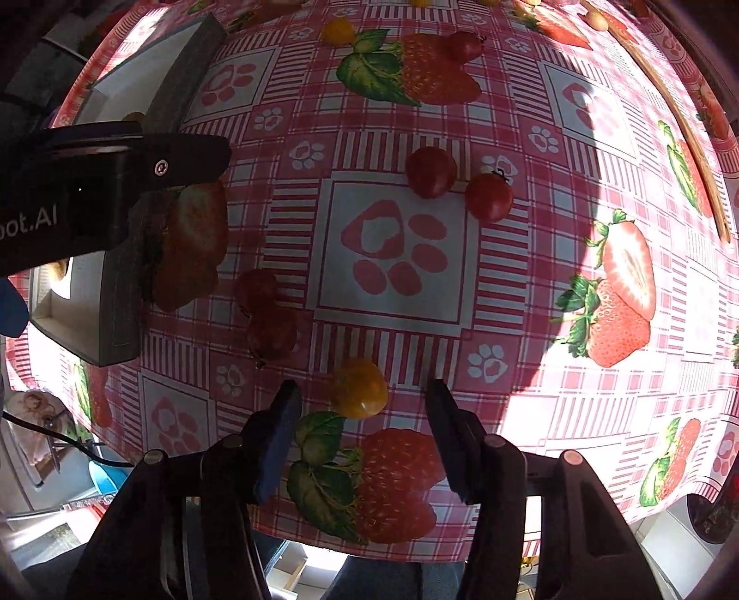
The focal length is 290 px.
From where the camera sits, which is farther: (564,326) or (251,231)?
(251,231)

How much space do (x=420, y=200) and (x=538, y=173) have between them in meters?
0.066

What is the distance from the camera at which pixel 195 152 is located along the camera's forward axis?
68 mm

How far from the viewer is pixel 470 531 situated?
0.118 metres

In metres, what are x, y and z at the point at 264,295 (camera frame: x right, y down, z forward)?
(-0.043, -0.009, 0.120)

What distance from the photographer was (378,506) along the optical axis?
0.126 metres

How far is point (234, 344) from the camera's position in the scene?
13.5 cm

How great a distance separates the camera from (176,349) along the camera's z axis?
142 mm

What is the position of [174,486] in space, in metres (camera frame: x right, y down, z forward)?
(-0.055, 0.050, 0.058)

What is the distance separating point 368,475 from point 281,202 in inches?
5.66

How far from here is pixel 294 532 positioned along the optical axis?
5.08 inches

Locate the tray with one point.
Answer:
(115, 258)

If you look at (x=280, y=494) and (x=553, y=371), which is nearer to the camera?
(x=553, y=371)

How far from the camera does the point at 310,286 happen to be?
129 mm

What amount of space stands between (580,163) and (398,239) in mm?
118

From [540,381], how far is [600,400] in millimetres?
46

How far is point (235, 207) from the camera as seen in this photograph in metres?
0.133
